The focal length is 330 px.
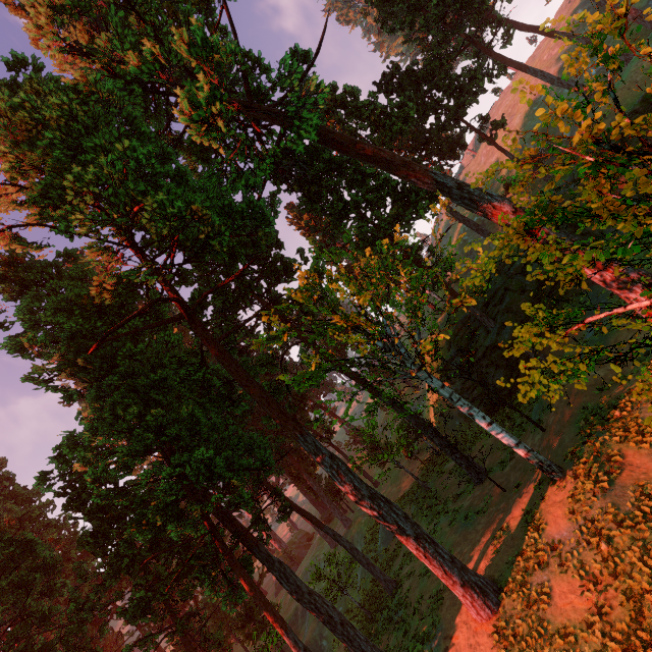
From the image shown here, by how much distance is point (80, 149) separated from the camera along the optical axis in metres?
16.6

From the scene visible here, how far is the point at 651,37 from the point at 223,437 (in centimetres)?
4516

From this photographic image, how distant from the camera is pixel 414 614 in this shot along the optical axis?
17.5 meters

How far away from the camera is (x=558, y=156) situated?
6.40 m

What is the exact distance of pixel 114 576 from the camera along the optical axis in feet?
65.1

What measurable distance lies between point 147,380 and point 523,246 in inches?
705

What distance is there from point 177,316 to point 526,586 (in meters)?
20.7

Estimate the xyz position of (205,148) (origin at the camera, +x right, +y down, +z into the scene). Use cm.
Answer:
(-964, -1420, 2603)

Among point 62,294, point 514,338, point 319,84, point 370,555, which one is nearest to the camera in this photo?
point 319,84

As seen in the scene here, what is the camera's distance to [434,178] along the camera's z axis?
58.9 feet

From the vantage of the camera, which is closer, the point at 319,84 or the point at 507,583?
the point at 507,583

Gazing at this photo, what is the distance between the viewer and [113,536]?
2200 cm

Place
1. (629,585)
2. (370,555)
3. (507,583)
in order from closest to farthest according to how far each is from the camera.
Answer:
(629,585) → (507,583) → (370,555)

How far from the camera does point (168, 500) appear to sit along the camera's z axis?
15906 millimetres

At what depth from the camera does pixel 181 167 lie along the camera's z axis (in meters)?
20.1

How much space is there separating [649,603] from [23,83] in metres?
37.2

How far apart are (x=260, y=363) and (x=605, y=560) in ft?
66.1

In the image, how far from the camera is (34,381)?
709 inches

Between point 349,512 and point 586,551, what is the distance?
3717 cm

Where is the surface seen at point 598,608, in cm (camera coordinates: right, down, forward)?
(847, 879, 1013)

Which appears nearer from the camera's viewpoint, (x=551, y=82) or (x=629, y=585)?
(x=629, y=585)

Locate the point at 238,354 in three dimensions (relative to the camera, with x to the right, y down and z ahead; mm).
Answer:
(-7903, 2542, 29578)

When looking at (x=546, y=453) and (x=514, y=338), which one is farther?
(x=514, y=338)
